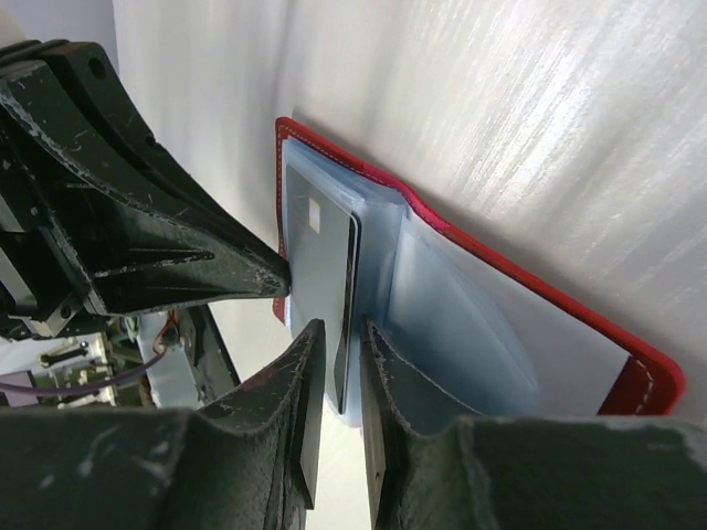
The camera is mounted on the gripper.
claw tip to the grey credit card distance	1.3 inches
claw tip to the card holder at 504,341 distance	2.4 inches
